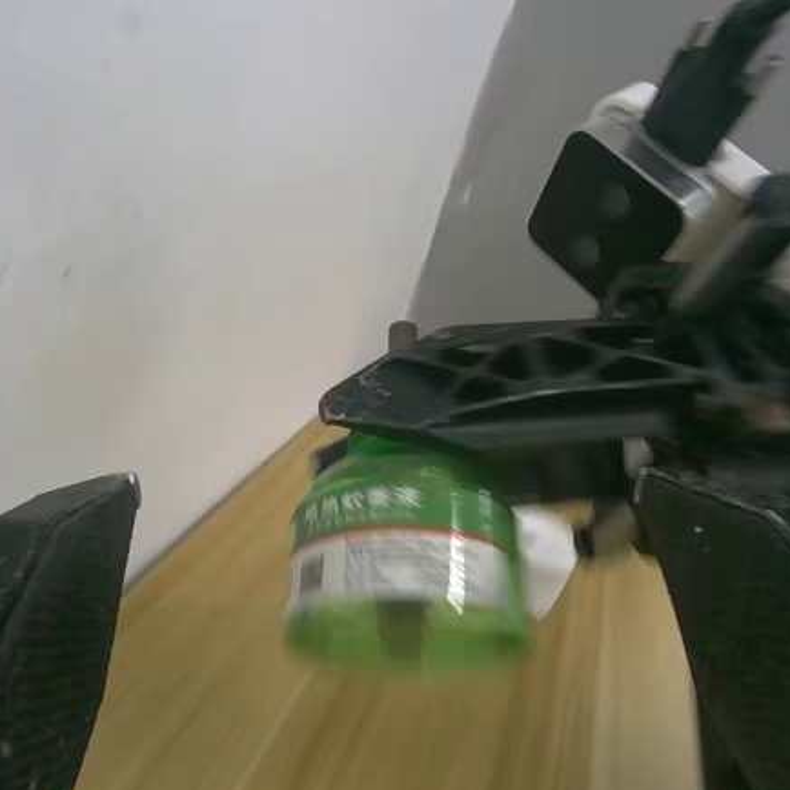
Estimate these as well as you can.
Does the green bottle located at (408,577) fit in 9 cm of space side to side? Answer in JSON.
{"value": true}

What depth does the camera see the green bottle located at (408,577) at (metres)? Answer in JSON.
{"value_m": 0.11}

